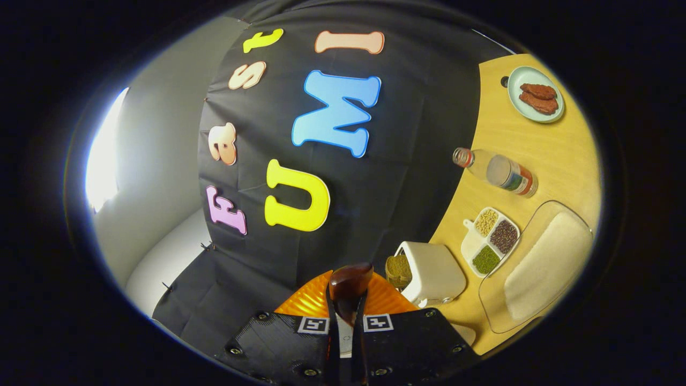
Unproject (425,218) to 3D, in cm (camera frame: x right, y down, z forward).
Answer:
(32.0, 9.9, 61.3)

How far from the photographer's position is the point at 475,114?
41.9 centimetres

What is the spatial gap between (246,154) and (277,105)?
288 mm

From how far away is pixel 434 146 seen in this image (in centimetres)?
50.8

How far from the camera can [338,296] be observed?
0.09 m

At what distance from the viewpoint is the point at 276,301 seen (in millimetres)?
716

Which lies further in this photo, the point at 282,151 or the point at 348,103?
the point at 282,151

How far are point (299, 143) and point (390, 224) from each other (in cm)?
49.8

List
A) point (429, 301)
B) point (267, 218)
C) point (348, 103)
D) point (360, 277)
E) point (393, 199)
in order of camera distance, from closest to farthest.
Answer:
point (360, 277), point (429, 301), point (348, 103), point (393, 199), point (267, 218)

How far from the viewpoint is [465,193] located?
465mm

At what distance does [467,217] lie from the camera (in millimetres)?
430

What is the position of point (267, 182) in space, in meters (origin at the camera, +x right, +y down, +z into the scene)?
(-0.336, -0.067, 0.695)

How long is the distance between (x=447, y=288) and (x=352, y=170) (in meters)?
0.52

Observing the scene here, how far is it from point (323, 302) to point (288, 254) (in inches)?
31.29

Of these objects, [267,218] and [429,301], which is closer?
[429,301]

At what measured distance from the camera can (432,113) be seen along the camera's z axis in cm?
46.3

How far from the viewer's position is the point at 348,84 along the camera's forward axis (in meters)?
0.48

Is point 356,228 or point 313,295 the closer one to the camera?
point 313,295

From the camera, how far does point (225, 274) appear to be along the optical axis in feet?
2.44

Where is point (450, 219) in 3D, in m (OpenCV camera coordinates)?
(0.385, 0.094, 0.530)

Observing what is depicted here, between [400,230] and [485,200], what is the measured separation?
0.37 m

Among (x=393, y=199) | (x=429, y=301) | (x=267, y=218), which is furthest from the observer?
(x=267, y=218)

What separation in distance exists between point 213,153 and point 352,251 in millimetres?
938
